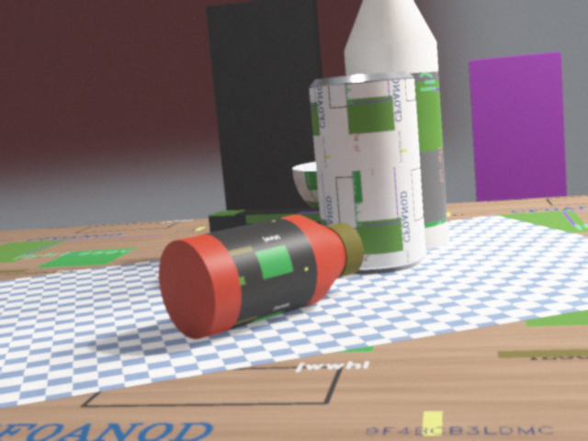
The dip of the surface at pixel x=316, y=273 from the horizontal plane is 84°.
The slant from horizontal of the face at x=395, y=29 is 64°.
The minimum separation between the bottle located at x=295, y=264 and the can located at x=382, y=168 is 0.03m.
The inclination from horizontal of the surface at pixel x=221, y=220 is 89°.
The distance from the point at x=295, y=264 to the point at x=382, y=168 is 0.11m.
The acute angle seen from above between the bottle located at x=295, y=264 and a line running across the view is 41°.
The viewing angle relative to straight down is 82°.
